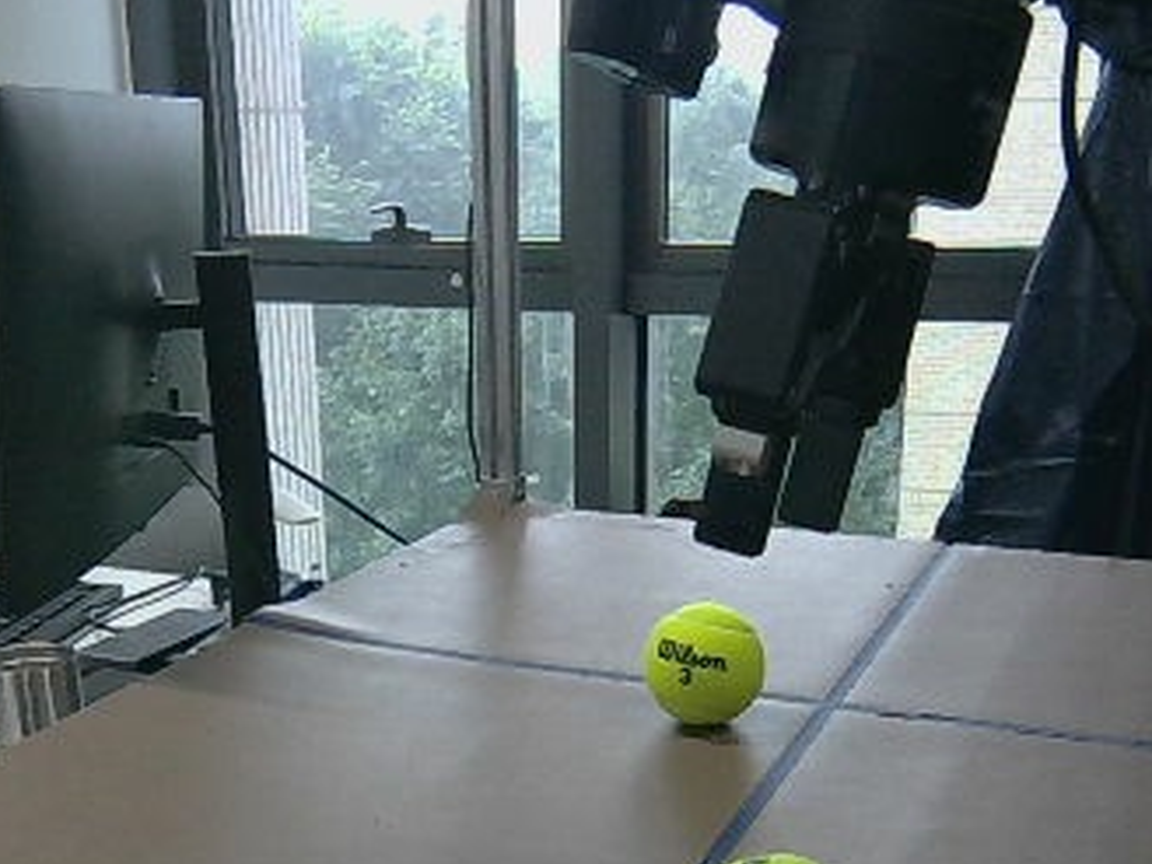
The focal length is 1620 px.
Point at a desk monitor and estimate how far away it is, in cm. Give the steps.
Pixel: (106, 344)
Edges: (118, 94), (135, 534)
Span in the image = √((135 - 118)² + (534 - 94)²) = 440 px
Actual span ≈ 31.1 cm
Distance from the camera = focal length · actual span / span in the image = 1620 · 31.1 / 440 = 114.5 cm
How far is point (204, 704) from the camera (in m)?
0.966
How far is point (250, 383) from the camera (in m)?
1.235
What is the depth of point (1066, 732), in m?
0.908
